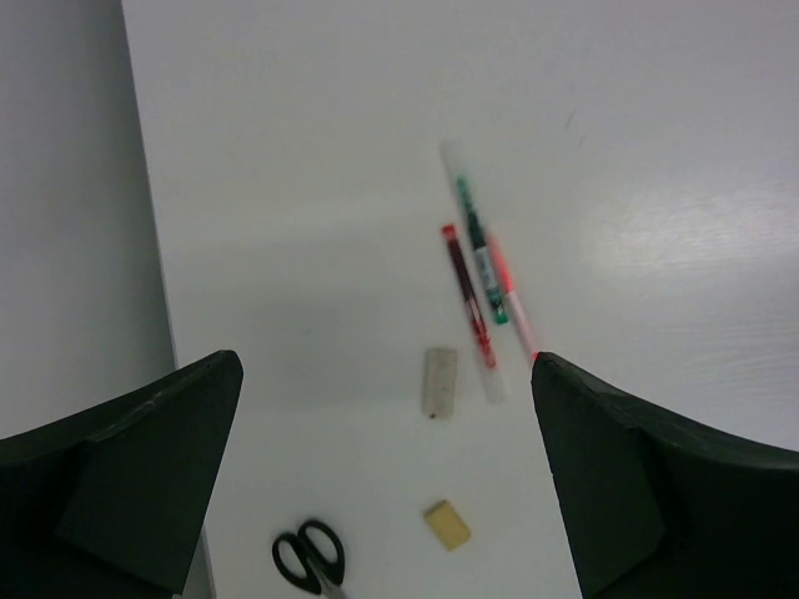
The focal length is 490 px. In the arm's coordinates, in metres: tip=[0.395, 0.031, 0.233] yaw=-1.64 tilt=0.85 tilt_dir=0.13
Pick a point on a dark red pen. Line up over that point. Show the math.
Dark red pen: at (472, 308)
Spot straight below the gripper: (462, 309)
Gap right in the image: about 0.008 m
Gap up in the image: about 0.001 m
Image right, in the arm's axes = (cos(yaw), sin(yaw)) = (cos(-1.64), sin(-1.64)) = (-0.069, -0.998)
Image up, in the arm's axes = (-sin(yaw), cos(yaw)) = (0.998, -0.069)
Move = gap right * image right + gap up * image up = 0.008 * (-0.069, -0.998) + 0.001 * (0.998, -0.069) = (0.000, -0.008) m
Target = tip + move = (0.395, 0.031) + (0.000, -0.008) = (0.395, 0.023) m
Distance to move = sqrt(0.000^2 + (-0.008)^2) = 0.008 m
Already lined up (within 0.02 m)? 0.008 < 0.02, so yes
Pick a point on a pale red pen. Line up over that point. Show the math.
Pale red pen: at (508, 286)
Spot straight below the gripper: (462, 309)
Gap right in the image: about 0.035 m
Gap up in the image: about 0.017 m
Image right, in the arm's axes = (cos(yaw), sin(yaw)) = (cos(-1.64), sin(-1.64)) = (-0.069, -0.998)
Image up, in the arm's axes = (-sin(yaw), cos(yaw)) = (0.998, -0.069)
Move = gap right * image right + gap up * image up = 0.035 * (-0.069, -0.998) + 0.017 * (0.998, -0.069) = (0.015, -0.036) m
Target = tip + move = (0.395, 0.031) + (0.015, -0.036) = (0.410, -0.005) m
Distance to move = sqrt(0.015^2 + (-0.036)^2) = 0.039 m
Already lined up (within 0.02 m)? 0.039 >= 0.02, so no
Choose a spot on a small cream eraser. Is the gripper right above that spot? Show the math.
Small cream eraser: at (445, 523)
Spot straight below the gripper: (462, 309)
Gap right in the image: about -0.012 m
Gap up in the image: about -0.169 m
Image right, in the arm's axes = (cos(yaw), sin(yaw)) = (cos(-1.64), sin(-1.64)) = (-0.069, -0.998)
Image up, in the arm's axes = (-sin(yaw), cos(yaw)) = (0.998, -0.069)
Move = gap right * image right + gap up * image up = -0.012 * (-0.069, -0.998) + (-0.169) * (0.998, -0.069) = (-0.168, 0.024) m
Target = tip + move = (0.395, 0.031) + (-0.168, 0.024) = (0.227, 0.055) m
Distance to move = sqrt((-0.168)^2 + 0.024^2) = 0.170 m
Lined up (within 0.02 m)? 0.170 >= 0.02, so no
